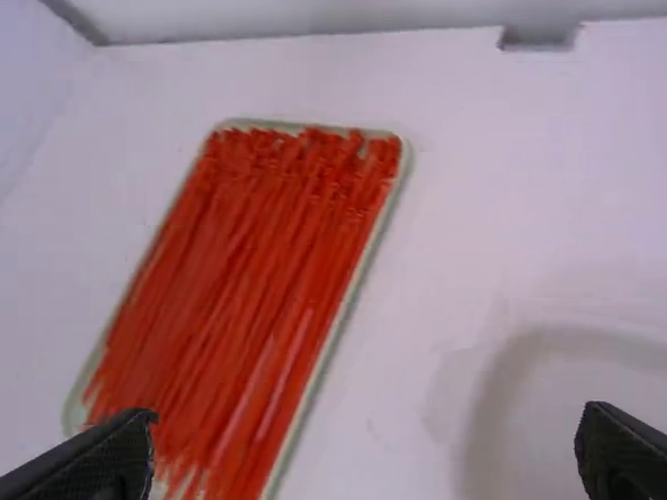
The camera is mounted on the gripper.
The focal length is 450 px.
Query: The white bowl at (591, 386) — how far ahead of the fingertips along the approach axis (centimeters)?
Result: approximately 14.4 cm
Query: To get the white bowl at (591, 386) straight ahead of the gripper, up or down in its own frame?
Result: down
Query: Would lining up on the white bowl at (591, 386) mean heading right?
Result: yep
